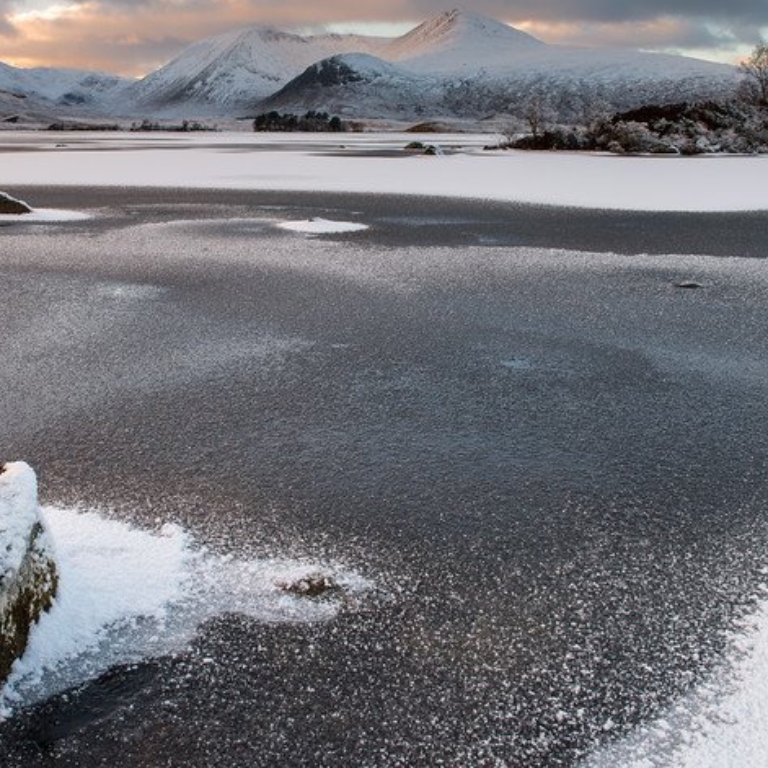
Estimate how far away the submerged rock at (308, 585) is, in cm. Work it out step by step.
Endpoints: (282, 590), (337, 582)
Physical span ≈ 19.7 cm
Span in the image = √((337 - 282)² + (590 - 582)²) = 56 px
Focal length ≈ 850 px
Depth = focal length · physical span / span in the image = 850 · 19.7 / 56 = 299.0 cm
